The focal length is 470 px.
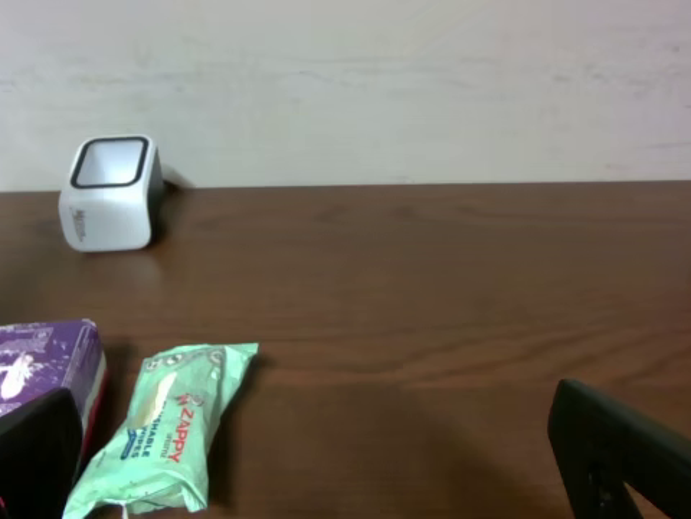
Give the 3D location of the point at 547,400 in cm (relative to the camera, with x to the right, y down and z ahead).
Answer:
(13.1, 9.2, 31.5)

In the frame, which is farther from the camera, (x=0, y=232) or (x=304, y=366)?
(x=0, y=232)

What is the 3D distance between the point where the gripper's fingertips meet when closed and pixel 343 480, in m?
0.188

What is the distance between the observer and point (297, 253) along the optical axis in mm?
464

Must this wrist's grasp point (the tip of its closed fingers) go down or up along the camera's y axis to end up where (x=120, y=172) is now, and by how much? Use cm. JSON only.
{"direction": "up", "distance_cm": 12.4}

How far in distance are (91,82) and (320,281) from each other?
0.368 metres

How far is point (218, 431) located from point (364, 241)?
10.16 inches

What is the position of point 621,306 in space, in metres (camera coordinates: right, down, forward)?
(0.227, 0.039, 0.404)

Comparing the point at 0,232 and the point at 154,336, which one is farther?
the point at 0,232

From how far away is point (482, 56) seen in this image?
0.537 meters

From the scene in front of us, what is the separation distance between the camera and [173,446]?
9.04 inches

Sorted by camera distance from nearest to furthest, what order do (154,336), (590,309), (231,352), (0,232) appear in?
(231,352) → (154,336) → (590,309) → (0,232)

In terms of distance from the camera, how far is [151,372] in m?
0.283

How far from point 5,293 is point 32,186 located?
9.66 inches

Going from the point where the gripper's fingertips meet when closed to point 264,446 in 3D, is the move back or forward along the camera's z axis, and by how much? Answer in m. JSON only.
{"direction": "forward", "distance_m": 0.182}

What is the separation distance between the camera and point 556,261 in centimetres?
46.1

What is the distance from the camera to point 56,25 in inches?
19.16

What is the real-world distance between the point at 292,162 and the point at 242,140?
0.222 ft

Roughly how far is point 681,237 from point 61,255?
636 mm

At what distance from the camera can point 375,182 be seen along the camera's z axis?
23.91 inches

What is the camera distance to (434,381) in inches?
12.80

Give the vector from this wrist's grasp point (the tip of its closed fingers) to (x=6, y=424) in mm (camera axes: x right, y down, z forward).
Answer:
(-48, -7, -22)

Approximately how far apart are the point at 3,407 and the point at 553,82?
23.59 inches

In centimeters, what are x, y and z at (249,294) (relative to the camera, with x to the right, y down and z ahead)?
(-8.4, 3.1, 40.4)

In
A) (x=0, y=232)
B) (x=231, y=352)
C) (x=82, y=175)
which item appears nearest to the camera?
(x=231, y=352)

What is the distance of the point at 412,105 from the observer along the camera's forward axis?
560mm

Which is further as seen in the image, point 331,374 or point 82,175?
point 82,175
